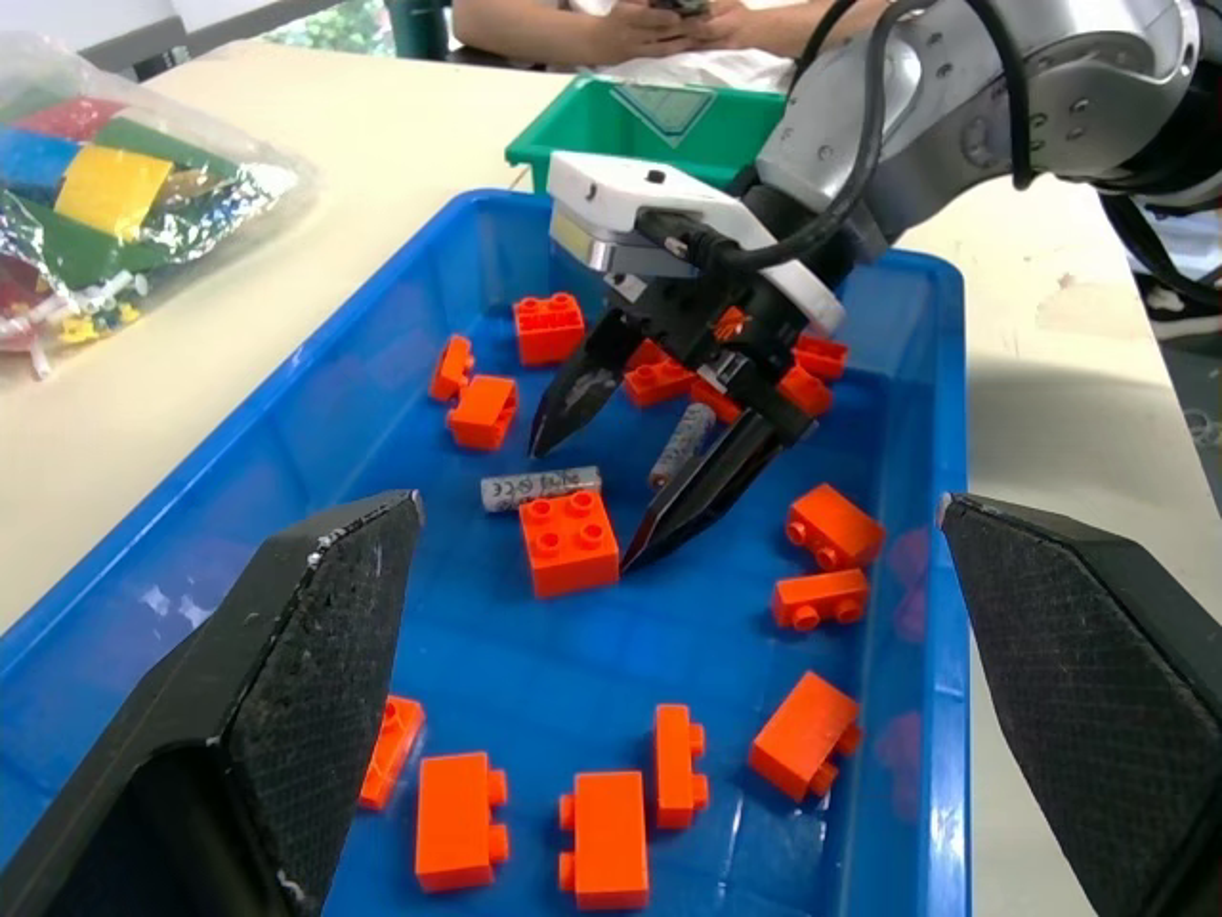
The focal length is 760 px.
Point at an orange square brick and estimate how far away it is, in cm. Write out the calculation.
Position in the image: (604, 870)
Edges: (575, 840), (644, 840)
Size in the image = 644 - 575 = 69 px
True size ≈ 1.8 cm
Distance = focal length · true size / size in the image = 760 · 1.8 / 69 = 19.8 cm
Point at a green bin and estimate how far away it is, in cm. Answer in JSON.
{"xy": [587, 119], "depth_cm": 46.8}
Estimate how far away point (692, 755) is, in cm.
21.8
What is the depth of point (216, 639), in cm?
6.3
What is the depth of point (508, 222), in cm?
37.3
